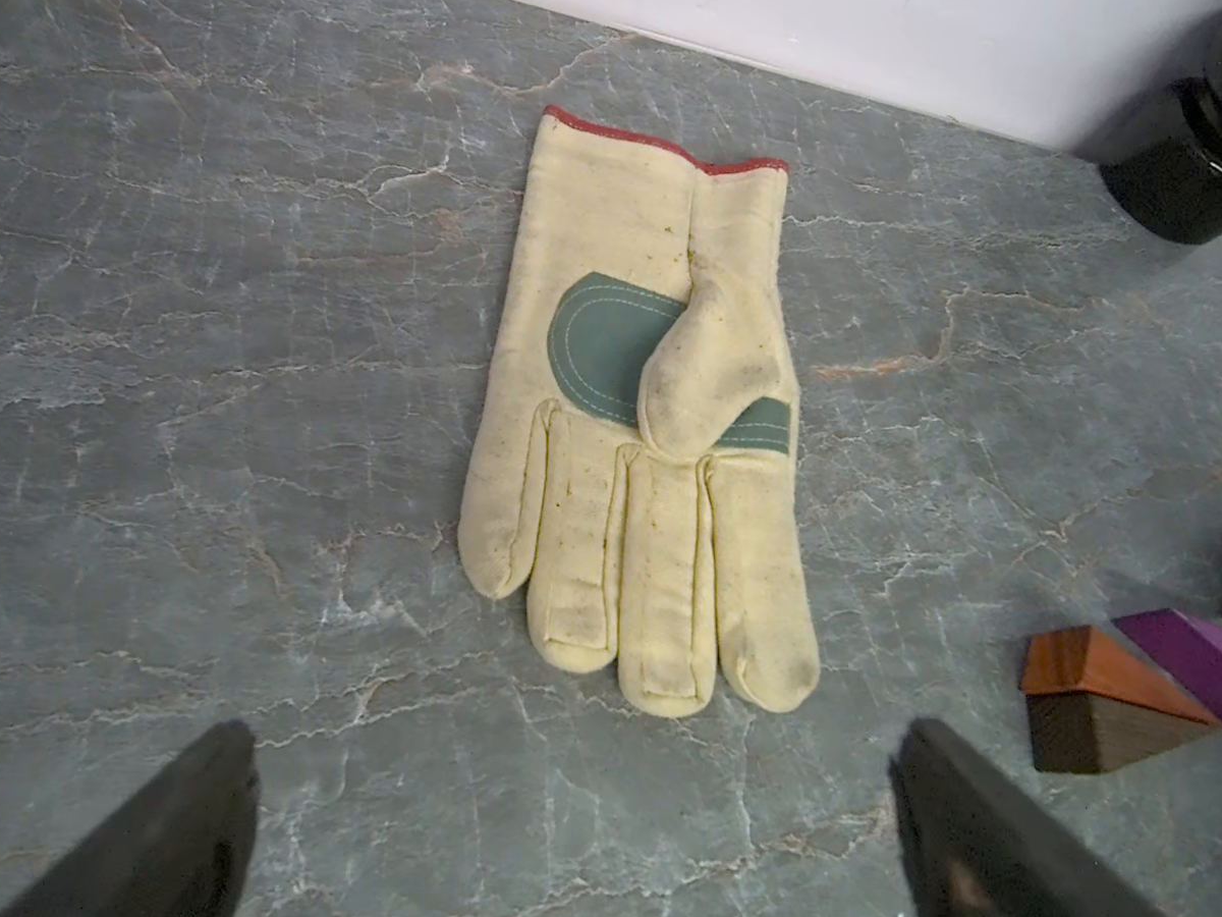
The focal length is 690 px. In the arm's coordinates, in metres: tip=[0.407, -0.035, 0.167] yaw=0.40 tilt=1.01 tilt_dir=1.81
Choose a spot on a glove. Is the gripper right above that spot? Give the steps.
Glove: pixel (626, 504)
Going straight down, the gripper lands at: (450, 778)
Gap right in the picture ≈ 0.059 m
Gap up in the picture ≈ 0.086 m
Picture right, in the arm's axes = (cos(yaw), sin(yaw)) = (cos(0.40), sin(0.40)) = (0.921, 0.389)
Picture up, in the arm's axes = (-sin(yaw), cos(yaw)) = (-0.389, 0.921)
Move = gap right × picture right + gap up × picture up = 0.059 × (0.921, 0.389) + 0.086 × (-0.389, 0.921) = (0.021, 0.102) m
New position = tip + move = (0.407, -0.035) + (0.021, 0.102) = (0.428, 0.067) m
Length of the move = √(0.021² + 0.102²) = 0.104 m
Lined up (within 0.02 m)? 0.104 ≥ 0.02, so no
